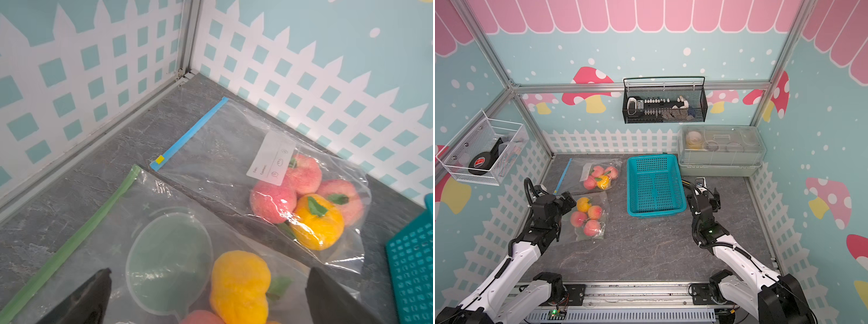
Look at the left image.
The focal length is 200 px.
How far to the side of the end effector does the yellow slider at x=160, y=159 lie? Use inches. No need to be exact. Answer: Left by 3 inches.
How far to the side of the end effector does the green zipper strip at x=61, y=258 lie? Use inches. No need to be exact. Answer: Left by 6 inches.
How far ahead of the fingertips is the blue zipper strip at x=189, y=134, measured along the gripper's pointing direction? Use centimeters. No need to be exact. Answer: 30 centimeters.
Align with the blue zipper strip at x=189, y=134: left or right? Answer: Left.
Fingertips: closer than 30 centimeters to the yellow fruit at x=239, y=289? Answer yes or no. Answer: Yes.
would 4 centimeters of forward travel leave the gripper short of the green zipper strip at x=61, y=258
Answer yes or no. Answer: Yes.
